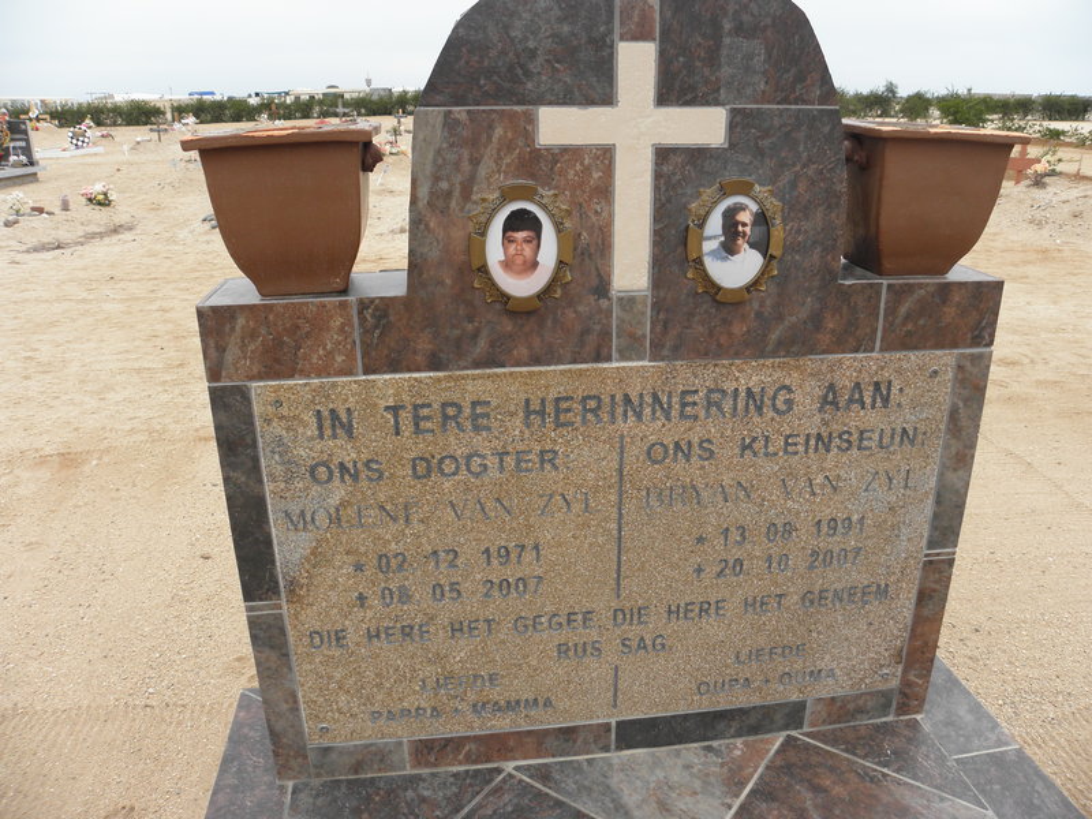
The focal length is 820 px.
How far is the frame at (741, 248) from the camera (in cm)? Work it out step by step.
Edges: (734, 178), (734, 303)
Actual size ≈ 16.4 cm
Size in the image = 303 - 178 = 125 px
Depth = focal length × actual size / size in the image = 820 × 16.4 / 125 = 107.6 cm
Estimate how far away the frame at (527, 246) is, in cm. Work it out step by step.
Edges: (520, 182), (520, 312)
Actual size ≈ 16.4 cm
Size in the image = 312 - 182 = 130 px
Depth = focal length × actual size / size in the image = 820 × 16.4 / 130 = 103.4 cm
